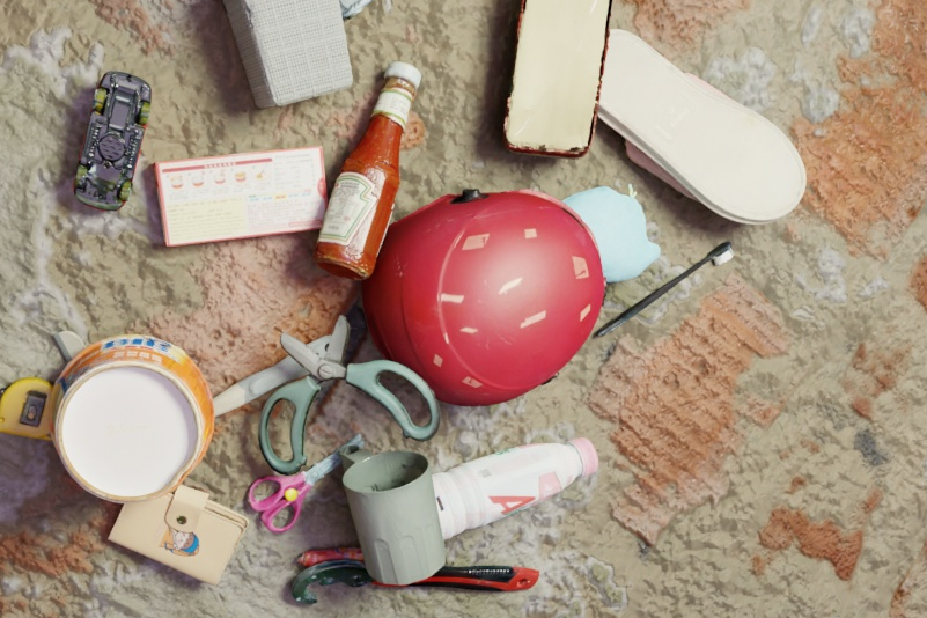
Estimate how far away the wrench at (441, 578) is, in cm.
110.2
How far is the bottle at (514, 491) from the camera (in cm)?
109.1
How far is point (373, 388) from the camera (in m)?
0.99
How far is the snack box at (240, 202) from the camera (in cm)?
98.7
